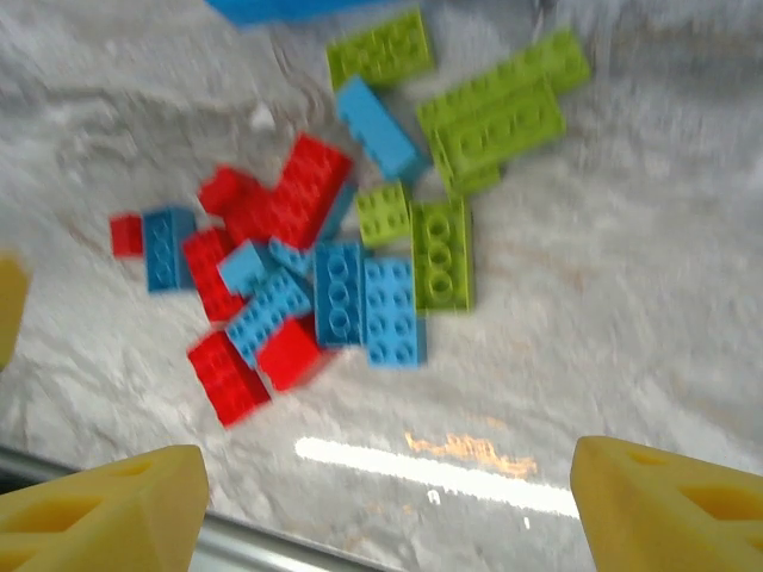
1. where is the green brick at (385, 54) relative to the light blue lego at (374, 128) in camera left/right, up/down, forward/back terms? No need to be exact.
6 millimeters to the right, 49 millimeters up, 11 millimeters forward
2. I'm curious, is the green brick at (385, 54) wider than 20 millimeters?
yes
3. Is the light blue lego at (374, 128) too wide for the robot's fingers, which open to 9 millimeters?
yes
